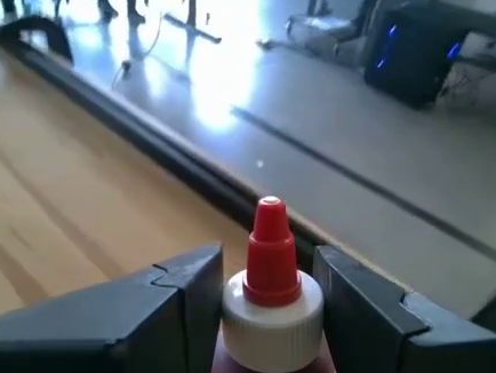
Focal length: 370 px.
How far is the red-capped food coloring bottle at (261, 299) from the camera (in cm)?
9.0
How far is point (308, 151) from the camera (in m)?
1.895
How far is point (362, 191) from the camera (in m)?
1.695
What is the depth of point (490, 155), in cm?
204.9
